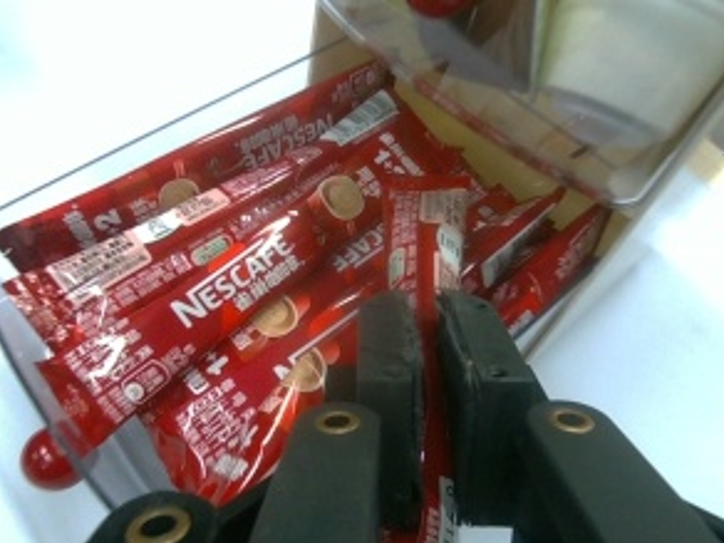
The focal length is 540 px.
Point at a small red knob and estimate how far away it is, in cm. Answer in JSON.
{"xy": [48, 459], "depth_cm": 13.6}
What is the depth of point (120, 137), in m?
0.264
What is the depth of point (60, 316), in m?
0.145
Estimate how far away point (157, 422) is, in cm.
14.9
